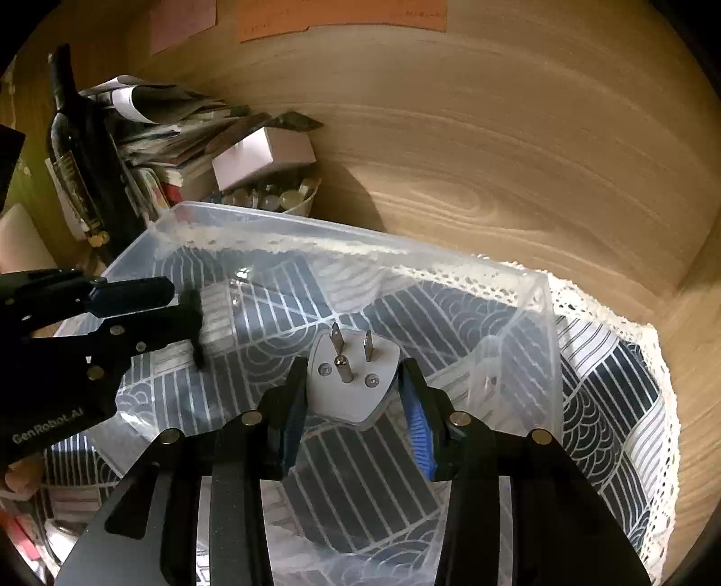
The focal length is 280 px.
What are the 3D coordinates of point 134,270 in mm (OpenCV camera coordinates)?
(-153, -20, 149)

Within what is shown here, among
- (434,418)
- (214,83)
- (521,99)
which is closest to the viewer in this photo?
(434,418)

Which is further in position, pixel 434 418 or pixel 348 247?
pixel 348 247

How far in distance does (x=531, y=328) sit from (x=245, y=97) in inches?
13.05

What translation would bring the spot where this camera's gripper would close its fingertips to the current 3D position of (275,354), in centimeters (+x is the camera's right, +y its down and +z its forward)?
(-5.4, 0.0, 4.8)

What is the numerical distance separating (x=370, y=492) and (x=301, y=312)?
0.131 m

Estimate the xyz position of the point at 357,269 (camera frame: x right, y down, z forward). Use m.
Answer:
(0.003, -0.024, 0.221)

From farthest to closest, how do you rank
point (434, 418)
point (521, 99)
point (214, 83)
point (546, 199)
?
point (214, 83)
point (546, 199)
point (521, 99)
point (434, 418)

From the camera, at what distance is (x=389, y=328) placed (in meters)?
0.192

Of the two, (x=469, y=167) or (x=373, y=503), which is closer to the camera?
(x=373, y=503)

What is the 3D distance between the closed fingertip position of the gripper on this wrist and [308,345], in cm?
6.3

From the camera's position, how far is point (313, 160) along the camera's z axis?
0.825 ft

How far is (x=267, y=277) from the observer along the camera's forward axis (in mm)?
222

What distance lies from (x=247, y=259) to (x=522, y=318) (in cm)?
21.1

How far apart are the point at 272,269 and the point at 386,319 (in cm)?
10.4

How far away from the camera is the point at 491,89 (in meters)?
0.147

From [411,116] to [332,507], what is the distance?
281 millimetres

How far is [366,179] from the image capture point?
255mm

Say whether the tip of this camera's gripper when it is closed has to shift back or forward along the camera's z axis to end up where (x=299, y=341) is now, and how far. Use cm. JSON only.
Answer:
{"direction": "forward", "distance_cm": 5.6}

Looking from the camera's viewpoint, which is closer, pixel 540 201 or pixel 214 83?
pixel 540 201

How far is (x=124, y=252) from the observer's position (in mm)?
140

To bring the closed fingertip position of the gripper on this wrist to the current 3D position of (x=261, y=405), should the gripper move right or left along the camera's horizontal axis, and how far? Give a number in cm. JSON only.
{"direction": "left", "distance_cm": 3.3}

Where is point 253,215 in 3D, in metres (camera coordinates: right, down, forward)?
(-0.063, -0.052, 0.161)

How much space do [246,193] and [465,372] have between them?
0.228 metres

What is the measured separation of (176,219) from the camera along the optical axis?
17.5 cm

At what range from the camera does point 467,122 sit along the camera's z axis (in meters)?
0.177

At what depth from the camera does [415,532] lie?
106 millimetres
